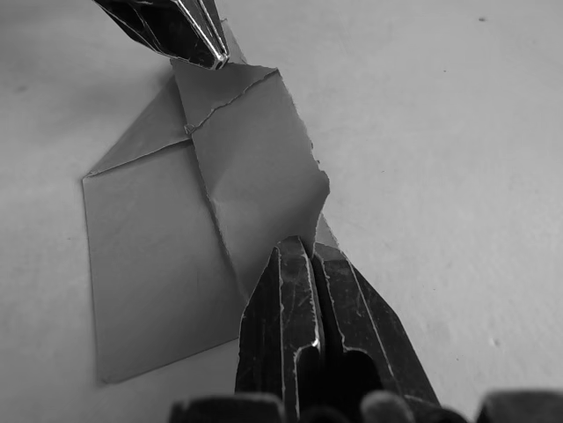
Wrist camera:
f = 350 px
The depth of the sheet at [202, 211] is 5 inches.
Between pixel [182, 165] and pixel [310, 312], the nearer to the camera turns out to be pixel [310, 312].
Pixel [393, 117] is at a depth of 6 inches.
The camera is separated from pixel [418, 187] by 5 inches.
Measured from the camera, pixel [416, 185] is 5 inches away.
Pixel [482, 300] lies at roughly 4 inches from the camera.
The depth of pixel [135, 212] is 5 inches.
